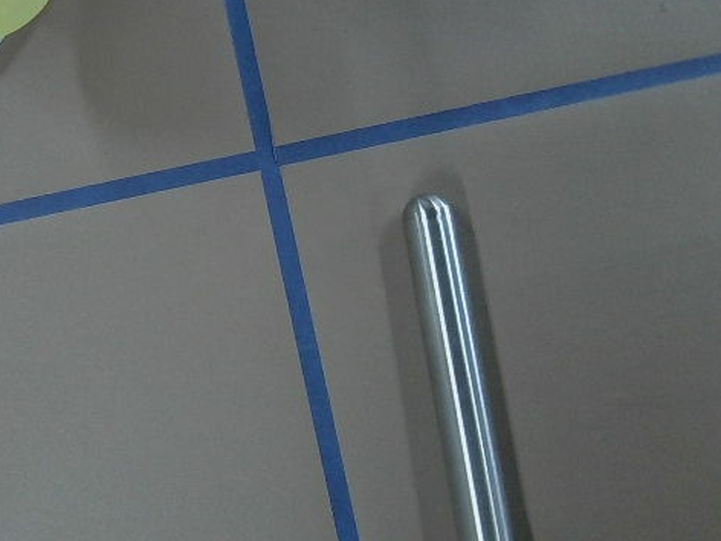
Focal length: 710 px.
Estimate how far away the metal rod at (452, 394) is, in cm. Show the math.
Real size ≈ 2.4 cm
Endpoints: (433, 398), (485, 389)
Size in pixels = √((485 - 433)² + (398 - 389)²) = 53 px
Depth = focal length × real size / size in pixels = 710 × 2.4 / 53 = 32.2 cm
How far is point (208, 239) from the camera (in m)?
0.345
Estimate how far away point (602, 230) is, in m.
0.345
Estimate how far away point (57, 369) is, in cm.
34.3
